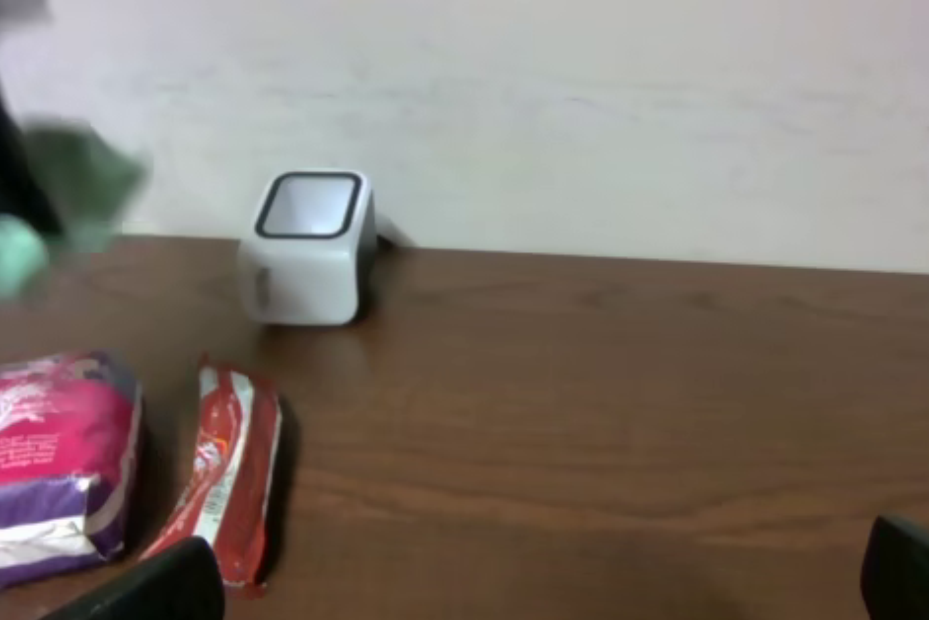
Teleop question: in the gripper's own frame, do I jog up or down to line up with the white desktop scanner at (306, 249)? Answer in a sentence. Move down.
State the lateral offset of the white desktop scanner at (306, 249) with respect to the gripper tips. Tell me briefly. 16.2 centimetres to the left, roughly.
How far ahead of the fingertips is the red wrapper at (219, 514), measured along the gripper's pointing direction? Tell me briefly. The red wrapper at (219, 514): 15.4 centimetres.
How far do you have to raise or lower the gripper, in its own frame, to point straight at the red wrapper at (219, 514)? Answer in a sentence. Go 11.1 centimetres down.
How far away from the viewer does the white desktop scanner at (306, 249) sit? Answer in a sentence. Its depth is about 46.3 centimetres.
